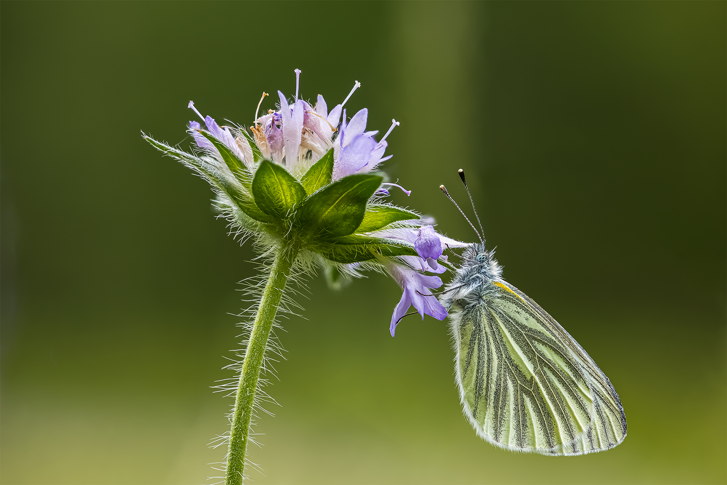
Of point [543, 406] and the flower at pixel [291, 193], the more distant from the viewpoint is point [543, 406].
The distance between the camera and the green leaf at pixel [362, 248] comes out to 6.8 cm.
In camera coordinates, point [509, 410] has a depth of 10.1 cm.
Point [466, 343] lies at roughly 9.9 cm from the camera.
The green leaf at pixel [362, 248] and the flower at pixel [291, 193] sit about 1.0 cm from each other.
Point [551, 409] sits 10.0 cm from the camera.
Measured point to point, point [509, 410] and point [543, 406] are 0.6 cm apart.
